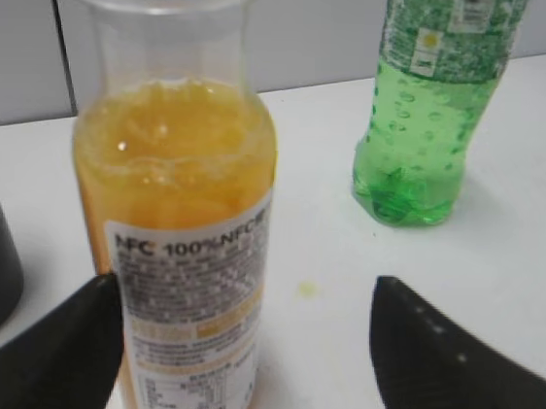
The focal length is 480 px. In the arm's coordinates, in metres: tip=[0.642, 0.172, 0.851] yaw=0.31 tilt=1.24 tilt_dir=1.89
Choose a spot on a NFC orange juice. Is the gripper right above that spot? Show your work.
NFC orange juice: at (178, 255)
Spot straight below the gripper: (245, 366)
Offset right in the picture ≈ -0.015 m
Offset up in the picture ≈ 0.000 m
Picture right, in the arm's axes = (cos(yaw), sin(yaw)) = (cos(0.31), sin(0.31)) = (0.952, 0.305)
Picture up, in the arm's axes = (-sin(yaw), cos(yaw)) = (-0.305, 0.952)
Move = offset right * picture right + offset up * picture up = -0.015 * (0.952, 0.305) + 0.000 * (-0.305, 0.952) = (-0.014, -0.005) m
Goal = tip + move = (0.642, 0.172) + (-0.014, -0.005) = (0.628, 0.167) m
Length of the move = sqrt((-0.014)^2 + (-0.005)^2) = 0.015 m
Lined up (within 0.02 m)? 0.015 < 0.02, so yes
